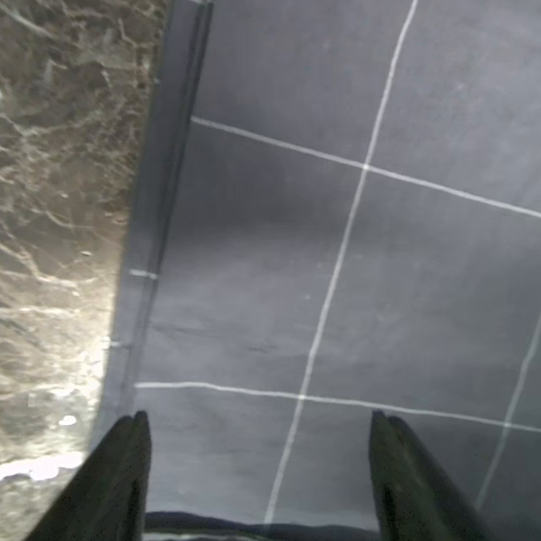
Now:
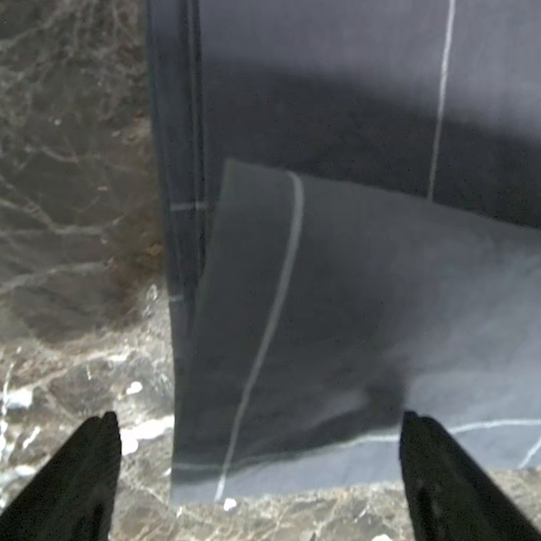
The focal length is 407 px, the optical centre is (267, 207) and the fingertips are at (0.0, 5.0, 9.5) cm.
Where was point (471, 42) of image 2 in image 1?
[372, 203]
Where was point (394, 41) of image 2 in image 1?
[319, 191]
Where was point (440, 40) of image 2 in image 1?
[351, 198]
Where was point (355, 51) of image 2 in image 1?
[292, 191]
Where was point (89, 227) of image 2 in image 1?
[66, 281]
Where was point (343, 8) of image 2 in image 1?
[288, 161]
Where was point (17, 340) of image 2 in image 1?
out of view
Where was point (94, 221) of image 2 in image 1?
[72, 276]
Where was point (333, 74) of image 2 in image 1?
[273, 204]
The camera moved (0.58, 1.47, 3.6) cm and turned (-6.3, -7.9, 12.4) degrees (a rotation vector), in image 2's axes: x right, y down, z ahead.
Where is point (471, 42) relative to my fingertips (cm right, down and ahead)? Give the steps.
Same point in image 1: (372, 203)
Lens distortion: small, but non-square pixels can throw off triangulation
Depth ~ 9.6 cm
Right of the camera ~ 4.8 cm
Down from the camera ~ -3.7 cm
Offset = (right, down, depth) - fingertips = (4.8, -3.7, 9.6) - (0.0, 5.0, 9.5) = (4.8, -8.7, 0.1) cm
If I closed now, would that point be between the fingertips? no
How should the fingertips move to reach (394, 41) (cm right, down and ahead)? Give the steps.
Same point in image 1: (319, 191)
Lens distortion: small, but non-square pixels can throw off triangulation
Depth ~ 9.5 cm
Right of the camera ~ 3.0 cm
Down from the camera ~ -3.6 cm
Offset = (right, down, depth) - fingertips = (3.0, -3.6, 9.5) - (0.0, 5.0, 9.5) = (3.0, -8.6, 0.0) cm
If I closed now, would that point be between the fingertips? no
